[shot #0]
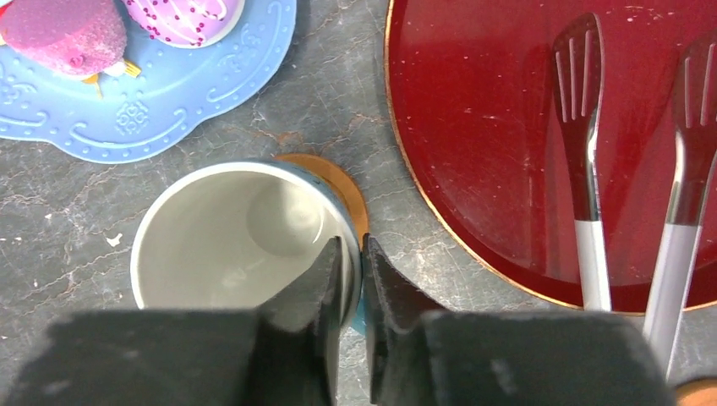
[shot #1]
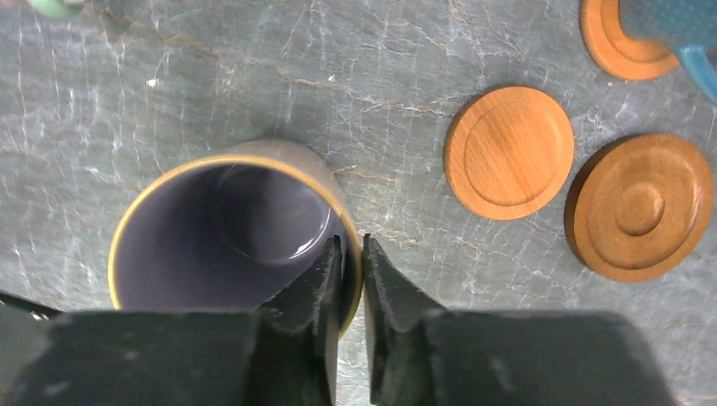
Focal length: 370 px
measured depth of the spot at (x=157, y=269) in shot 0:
138 millimetres
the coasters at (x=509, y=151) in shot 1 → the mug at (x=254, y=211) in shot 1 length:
170 millimetres
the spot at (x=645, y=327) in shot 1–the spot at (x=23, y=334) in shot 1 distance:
456 millimetres
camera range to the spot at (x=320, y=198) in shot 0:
128 millimetres
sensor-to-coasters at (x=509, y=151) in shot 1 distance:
243 millimetres
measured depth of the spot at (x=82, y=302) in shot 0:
248 millimetres
